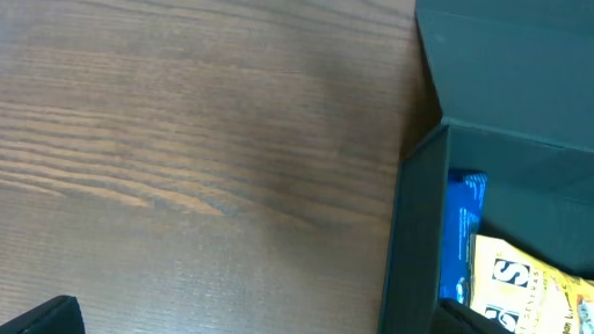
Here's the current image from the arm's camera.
Which of the lid located at 521,30 or the yellow packet located at 557,309 leaves more empty space between itself and the top of the image?
A) the yellow packet B) the lid
A)
To touch the lid located at 521,30, would the camera have to travel farther than the yellow packet located at 557,309 is from it?
A) yes B) no
A)
For the yellow packet located at 557,309 and the lid located at 521,30 to be equally far from the camera by moving only the yellow packet located at 557,309, should the yellow packet located at 557,309 go away from the camera or toward the camera?
A) away from the camera B) toward the camera
A)
